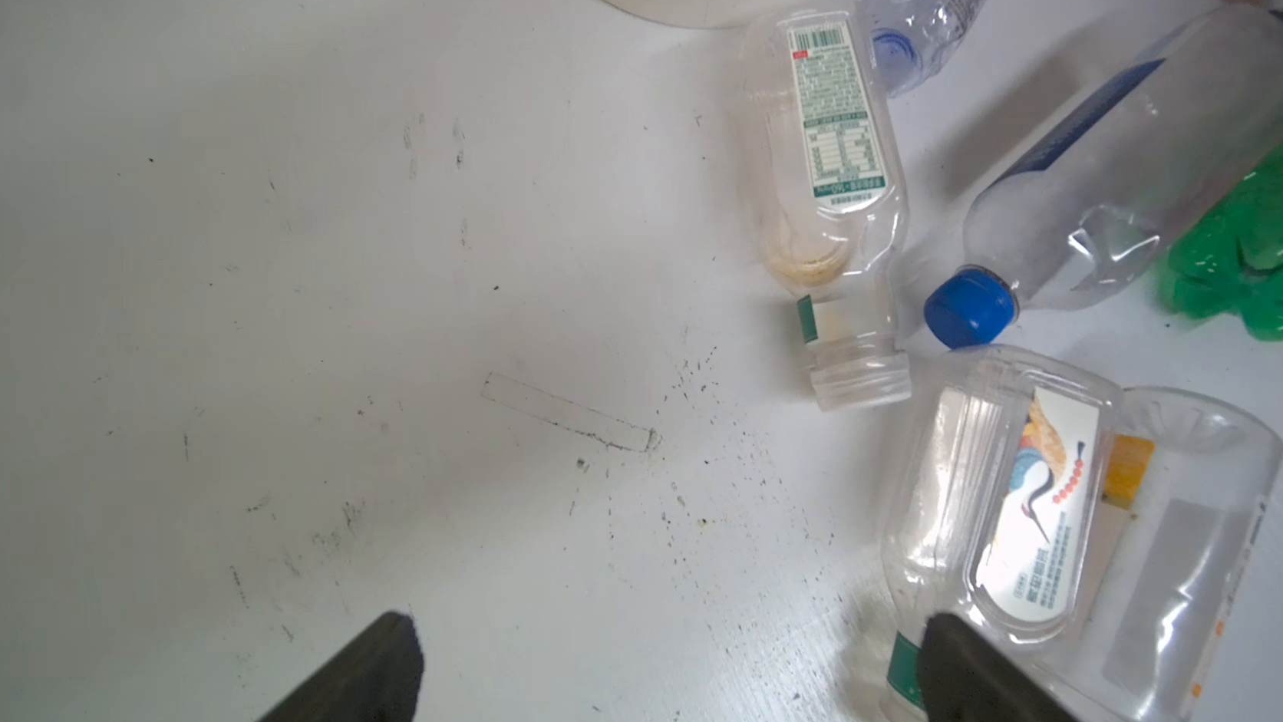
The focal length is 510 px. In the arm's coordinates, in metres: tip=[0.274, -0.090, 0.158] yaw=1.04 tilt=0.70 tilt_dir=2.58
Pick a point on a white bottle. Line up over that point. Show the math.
White bottle: at (819, 151)
Spot straight below the gripper: (663, 543)
Error right in the picture ≈ 0.061 m
Error up in the picture ≈ 0.146 m
Picture right, in the arm's axes = (cos(yaw), sin(yaw)) = (cos(1.04), sin(1.04)) = (0.506, 0.862)
Picture up, in the arm's axes = (-sin(yaw), cos(yaw)) = (-0.862, 0.506)
Move = error right × picture right + error up × picture up = 0.061 × (0.506, 0.862) + 0.146 × (-0.862, 0.506) = (-0.095, 0.126) m
Goal = tip + move = (0.274, -0.090) + (-0.095, 0.126) = (0.179, 0.036) m
Distance to move = √((-0.095)² + 0.126²) = 0.158 m
Lined up already (within 0.02 m)? 0.158 ≥ 0.02, so no
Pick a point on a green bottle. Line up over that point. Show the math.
Green bottle: at (1279, 257)
Spot straight below the gripper: (663, 543)
Error right in the picture ≈ 0.254 m
Error up in the picture ≈ 0.110 m
Picture right, in the arm's axes = (cos(yaw), sin(yaw)) = (cos(1.04), sin(1.04)) = (0.506, 0.862)
Picture up, in the arm's axes = (-sin(yaw), cos(yaw)) = (-0.862, 0.506)
Move = error right × picture right + error up × picture up = 0.254 × (0.506, 0.862) + 0.110 × (-0.862, 0.506) = (0.034, 0.275) m
Goal = tip + move = (0.274, -0.090) + (0.034, 0.275) = (0.308, 0.185) m
Distance to move = √(0.034² + 0.275²) = 0.277 m
Lined up already (within 0.02 m)? 0.277 ≥ 0.02, so no
